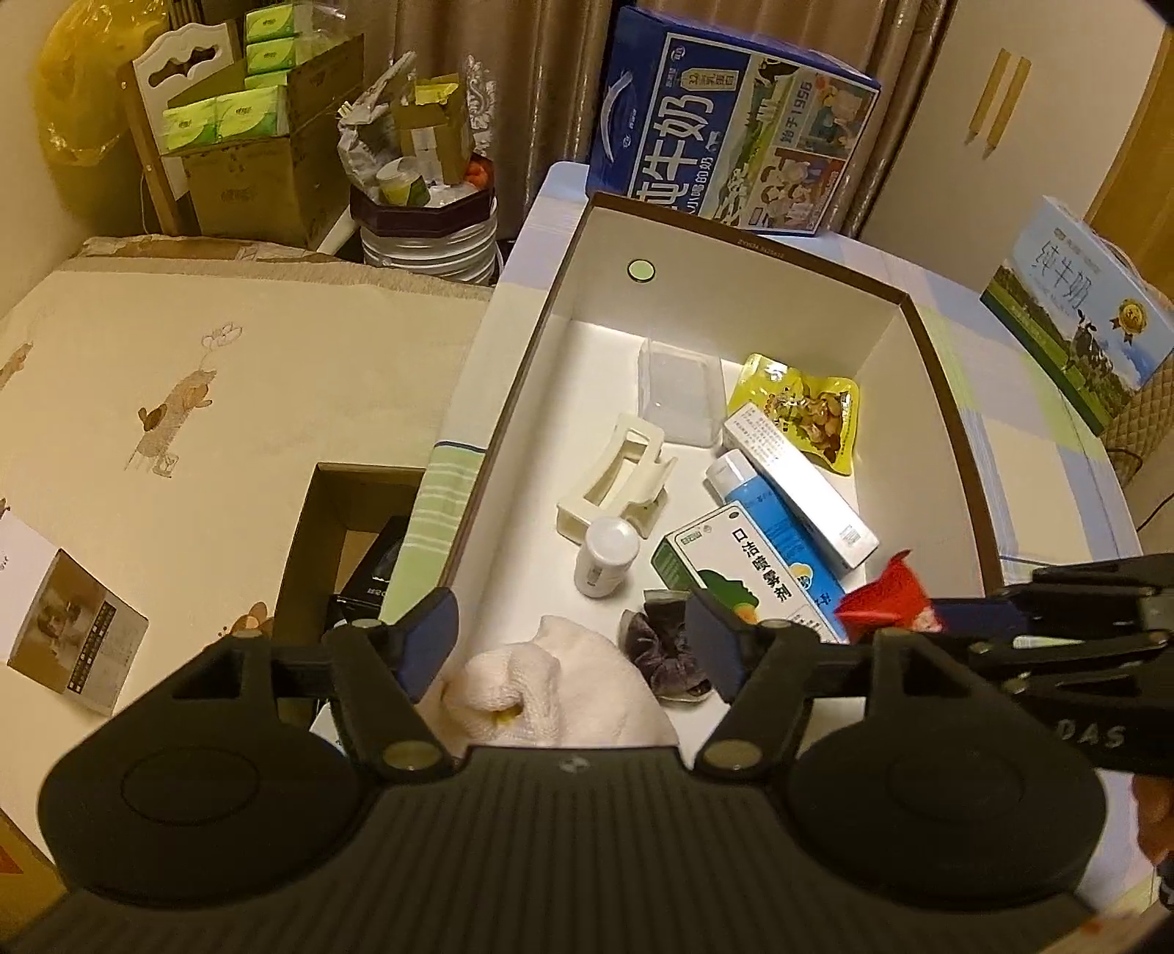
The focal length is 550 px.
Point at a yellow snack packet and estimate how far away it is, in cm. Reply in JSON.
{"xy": [808, 409], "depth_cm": 37.7}
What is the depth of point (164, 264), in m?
0.835
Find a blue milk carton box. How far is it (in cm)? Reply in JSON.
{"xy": [739, 130], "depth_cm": 43.8}
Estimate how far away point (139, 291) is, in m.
0.785
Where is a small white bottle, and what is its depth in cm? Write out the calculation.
Pixel: (609, 548)
Edges: (580, 548), (629, 566)
Span in pixels = sqrt((629 - 580)^2 + (566 - 548)^2) = 52 px
Physical span: about 2.5 cm
Distance = focal length * physical span / span in pixels = 550 * 2.5 / 52 = 26.4 cm
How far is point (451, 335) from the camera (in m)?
0.782
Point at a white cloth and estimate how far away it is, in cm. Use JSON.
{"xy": [560, 690], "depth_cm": 22.4}
